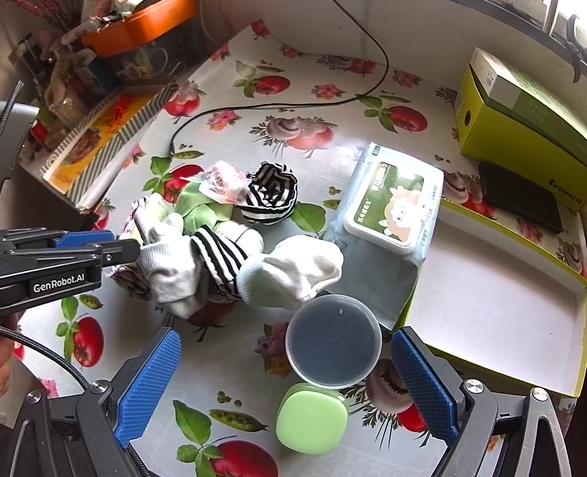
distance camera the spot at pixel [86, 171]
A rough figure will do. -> The range from the camera to the spot at pixel [86, 171] is 36 cm.
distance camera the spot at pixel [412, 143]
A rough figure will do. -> The range from the camera to the spot at pixel [412, 143] is 34 cm.
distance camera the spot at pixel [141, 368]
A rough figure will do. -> The range from the camera to the spot at pixel [141, 368] is 8 cm.
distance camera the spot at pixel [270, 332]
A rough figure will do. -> The range from the camera to the spot at pixel [270, 332] is 24 cm.
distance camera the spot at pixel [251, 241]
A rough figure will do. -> The range from the camera to the spot at pixel [251, 241] is 25 cm.
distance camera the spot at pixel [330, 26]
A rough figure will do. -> The range from the camera to the spot at pixel [330, 26] is 40 cm.
